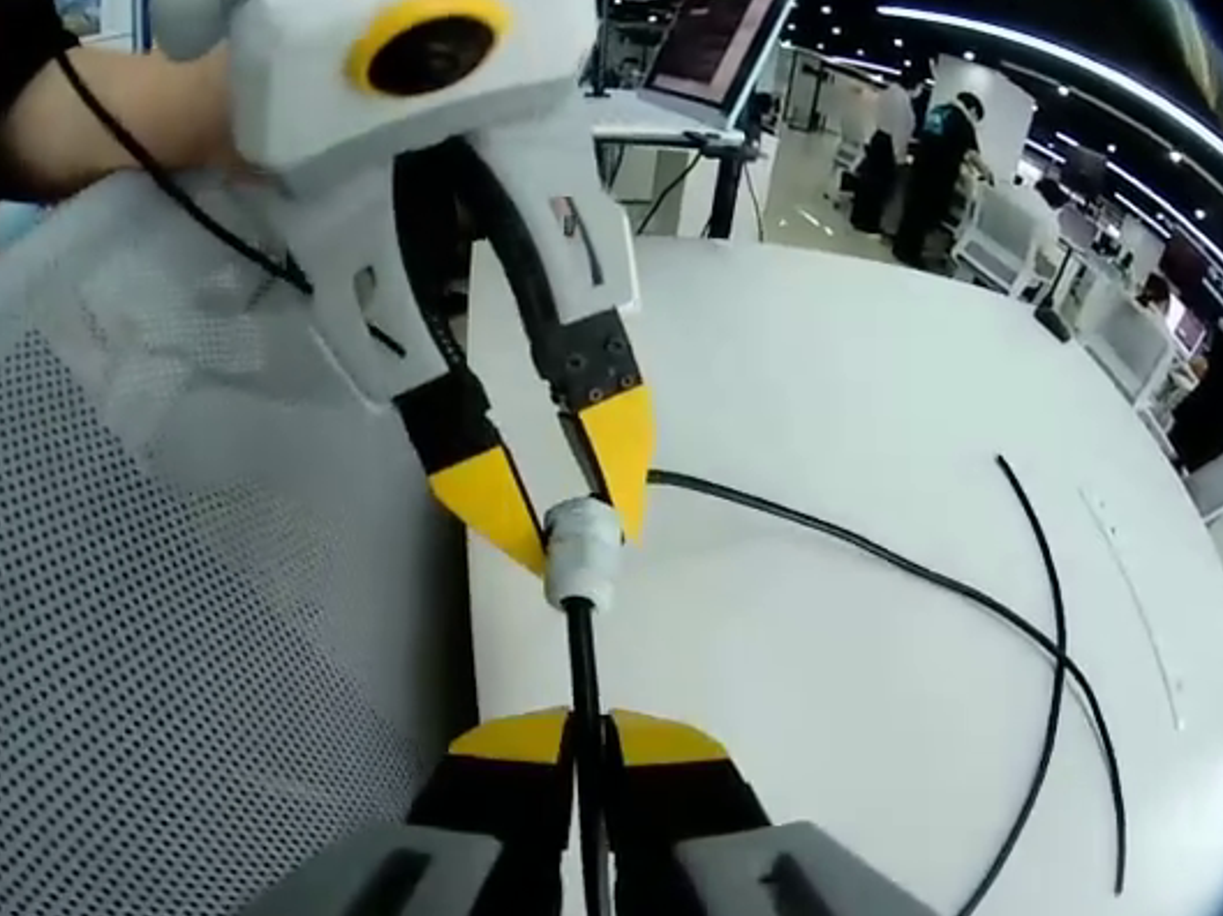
* **the gland depth:** 5 inches
